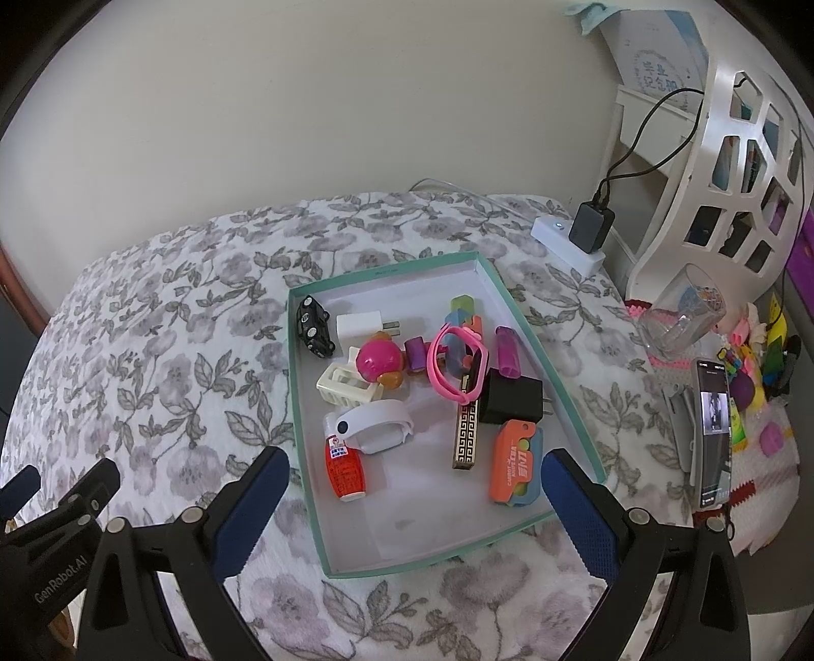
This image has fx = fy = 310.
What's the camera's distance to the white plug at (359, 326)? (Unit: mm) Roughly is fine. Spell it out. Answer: two hundred seventy-nine millimetres
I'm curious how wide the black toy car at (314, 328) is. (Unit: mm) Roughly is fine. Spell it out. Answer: thirty-two millimetres
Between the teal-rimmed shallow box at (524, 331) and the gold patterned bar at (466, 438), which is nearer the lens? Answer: the gold patterned bar
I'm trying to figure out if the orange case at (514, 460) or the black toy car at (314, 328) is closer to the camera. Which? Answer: the orange case
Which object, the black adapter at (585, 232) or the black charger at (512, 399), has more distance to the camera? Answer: the black adapter
